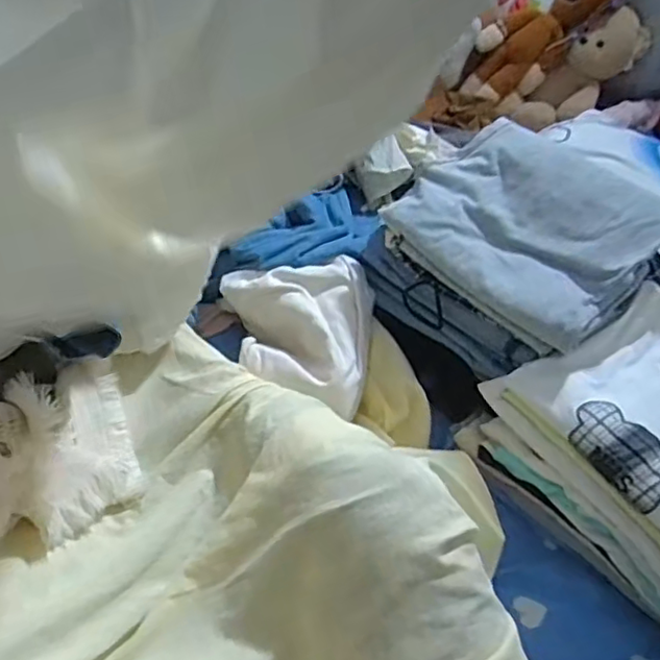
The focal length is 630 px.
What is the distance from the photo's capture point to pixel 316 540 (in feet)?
1.706

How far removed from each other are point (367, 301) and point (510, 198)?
204mm

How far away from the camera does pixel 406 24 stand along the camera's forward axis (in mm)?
254

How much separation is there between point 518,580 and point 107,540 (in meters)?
0.412

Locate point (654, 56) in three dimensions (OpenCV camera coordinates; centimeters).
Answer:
(59.2, -50.2, 126.0)

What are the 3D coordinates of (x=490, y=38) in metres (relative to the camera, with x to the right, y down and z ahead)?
(0.307, -0.566, 1.299)

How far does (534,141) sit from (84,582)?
659 millimetres

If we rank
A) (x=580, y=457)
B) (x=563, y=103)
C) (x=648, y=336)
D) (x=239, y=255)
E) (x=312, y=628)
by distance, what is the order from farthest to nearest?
(x=563, y=103), (x=239, y=255), (x=648, y=336), (x=580, y=457), (x=312, y=628)

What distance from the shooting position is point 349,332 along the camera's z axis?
0.745 meters

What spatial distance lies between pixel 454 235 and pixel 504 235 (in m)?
0.056

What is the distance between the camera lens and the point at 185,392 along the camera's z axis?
0.675 m

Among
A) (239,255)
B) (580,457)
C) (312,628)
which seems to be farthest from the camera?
(239,255)

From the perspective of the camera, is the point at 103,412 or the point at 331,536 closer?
the point at 331,536

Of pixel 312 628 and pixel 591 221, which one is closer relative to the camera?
pixel 312 628

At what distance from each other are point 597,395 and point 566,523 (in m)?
0.142

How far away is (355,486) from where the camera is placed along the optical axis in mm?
525

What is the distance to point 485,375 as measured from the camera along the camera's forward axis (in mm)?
767

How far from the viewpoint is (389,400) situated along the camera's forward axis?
2.439ft

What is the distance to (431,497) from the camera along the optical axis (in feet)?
1.667

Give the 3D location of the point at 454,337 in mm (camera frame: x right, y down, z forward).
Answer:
(143, 10, 765)

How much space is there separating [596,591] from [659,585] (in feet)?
0.208

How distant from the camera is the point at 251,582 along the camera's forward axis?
52.9 cm
